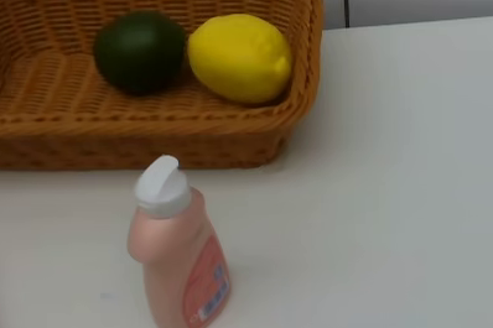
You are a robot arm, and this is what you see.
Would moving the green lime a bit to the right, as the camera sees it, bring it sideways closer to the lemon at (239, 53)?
yes
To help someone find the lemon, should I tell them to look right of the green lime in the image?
yes
